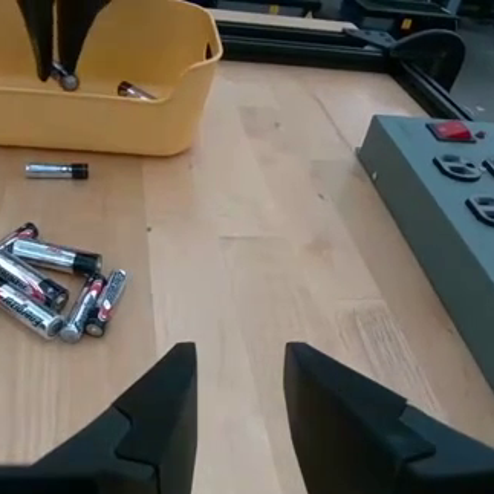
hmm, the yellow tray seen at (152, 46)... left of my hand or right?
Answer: Left
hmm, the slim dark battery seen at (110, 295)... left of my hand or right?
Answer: Left
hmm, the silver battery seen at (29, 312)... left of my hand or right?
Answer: Left
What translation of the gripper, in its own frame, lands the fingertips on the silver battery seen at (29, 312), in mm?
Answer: Left 92 millimeters, down 46 millimeters, forward 127 millimeters
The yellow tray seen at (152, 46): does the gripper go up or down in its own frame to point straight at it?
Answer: Up
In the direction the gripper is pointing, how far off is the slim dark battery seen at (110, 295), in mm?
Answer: 146 millimeters
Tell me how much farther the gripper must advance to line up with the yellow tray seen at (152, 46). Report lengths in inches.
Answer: 14.9 inches
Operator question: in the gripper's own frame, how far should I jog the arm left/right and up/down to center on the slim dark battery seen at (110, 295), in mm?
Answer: Left 55 millimeters, down 45 millimeters
